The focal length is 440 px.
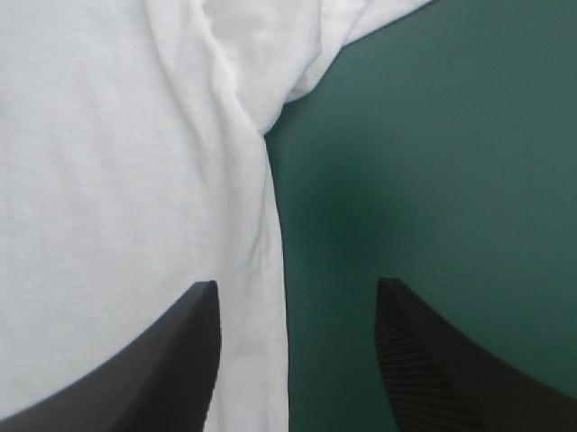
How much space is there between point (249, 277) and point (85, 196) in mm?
97

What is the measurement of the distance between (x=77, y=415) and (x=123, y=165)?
0.593 feet

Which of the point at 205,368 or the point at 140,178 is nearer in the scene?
the point at 205,368

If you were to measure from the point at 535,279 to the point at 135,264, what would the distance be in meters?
0.198

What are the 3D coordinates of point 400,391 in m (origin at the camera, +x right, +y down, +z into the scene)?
(0.025, 0.044, 0.100)

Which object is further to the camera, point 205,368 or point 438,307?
point 438,307

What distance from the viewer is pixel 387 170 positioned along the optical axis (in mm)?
220

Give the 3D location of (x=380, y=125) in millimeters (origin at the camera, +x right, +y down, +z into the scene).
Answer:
(45, -34, 219)

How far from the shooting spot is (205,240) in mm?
226

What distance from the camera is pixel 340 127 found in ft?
0.726

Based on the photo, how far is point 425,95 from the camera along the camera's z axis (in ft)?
0.708

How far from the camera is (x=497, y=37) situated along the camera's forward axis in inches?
8.29

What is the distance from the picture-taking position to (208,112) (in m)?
0.223

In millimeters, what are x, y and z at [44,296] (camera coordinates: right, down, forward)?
(-129, 54, 239)

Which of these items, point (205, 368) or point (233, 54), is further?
point (233, 54)

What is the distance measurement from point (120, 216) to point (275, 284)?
87 mm

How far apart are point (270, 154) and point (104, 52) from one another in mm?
97

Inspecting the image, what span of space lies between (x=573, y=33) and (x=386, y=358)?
0.606 feet

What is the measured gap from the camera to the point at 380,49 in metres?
0.217

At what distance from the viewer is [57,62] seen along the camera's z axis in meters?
0.226

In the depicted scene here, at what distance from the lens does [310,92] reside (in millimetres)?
221
